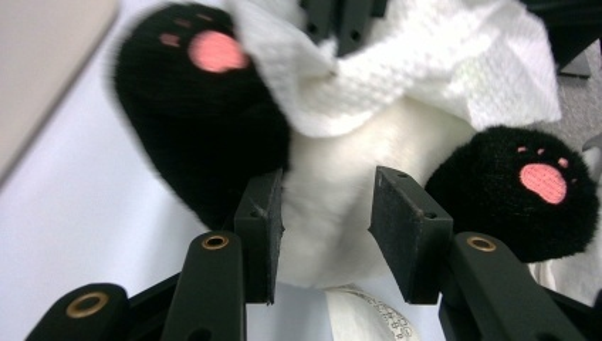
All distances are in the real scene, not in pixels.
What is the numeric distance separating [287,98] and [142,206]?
0.149 meters

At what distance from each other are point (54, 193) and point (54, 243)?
3.4 cm

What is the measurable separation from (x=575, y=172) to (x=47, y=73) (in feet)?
0.951

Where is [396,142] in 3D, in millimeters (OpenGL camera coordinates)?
(33, 10, -107)

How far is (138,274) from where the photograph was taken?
182 mm

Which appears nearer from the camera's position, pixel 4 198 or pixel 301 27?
pixel 301 27

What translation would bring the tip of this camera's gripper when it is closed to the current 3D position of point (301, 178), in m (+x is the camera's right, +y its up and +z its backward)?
(-0.009, 0.004, -0.004)

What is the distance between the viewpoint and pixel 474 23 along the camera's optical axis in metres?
0.110

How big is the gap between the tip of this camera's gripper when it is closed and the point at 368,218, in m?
0.018

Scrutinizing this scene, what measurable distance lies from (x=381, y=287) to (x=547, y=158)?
0.119 m

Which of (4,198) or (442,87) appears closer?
(442,87)

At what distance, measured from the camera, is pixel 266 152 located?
0.322 ft

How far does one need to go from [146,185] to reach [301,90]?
0.492 feet

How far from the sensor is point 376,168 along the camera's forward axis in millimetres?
97

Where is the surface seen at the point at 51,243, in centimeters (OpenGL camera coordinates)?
(-15.3, -4.5, -18.8)

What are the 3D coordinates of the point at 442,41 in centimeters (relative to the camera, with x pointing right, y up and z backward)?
(4.9, 4.5, -10.7)

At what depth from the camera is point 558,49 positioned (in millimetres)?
314

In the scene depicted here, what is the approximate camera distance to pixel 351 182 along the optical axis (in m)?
0.106

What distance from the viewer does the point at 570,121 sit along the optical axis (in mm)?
1054

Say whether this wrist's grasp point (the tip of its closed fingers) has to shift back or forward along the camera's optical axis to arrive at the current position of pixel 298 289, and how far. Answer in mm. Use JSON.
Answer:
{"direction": "forward", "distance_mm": 69}

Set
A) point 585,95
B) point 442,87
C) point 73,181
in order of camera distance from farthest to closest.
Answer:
point 585,95, point 73,181, point 442,87

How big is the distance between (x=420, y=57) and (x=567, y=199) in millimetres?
61

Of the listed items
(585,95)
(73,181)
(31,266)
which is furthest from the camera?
(585,95)

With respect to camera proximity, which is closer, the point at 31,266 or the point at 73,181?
the point at 31,266

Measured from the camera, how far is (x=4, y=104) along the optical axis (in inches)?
7.39

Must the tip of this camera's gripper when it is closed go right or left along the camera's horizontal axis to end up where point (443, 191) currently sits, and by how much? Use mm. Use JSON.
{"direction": "right", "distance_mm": 35}

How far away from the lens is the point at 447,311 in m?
0.066
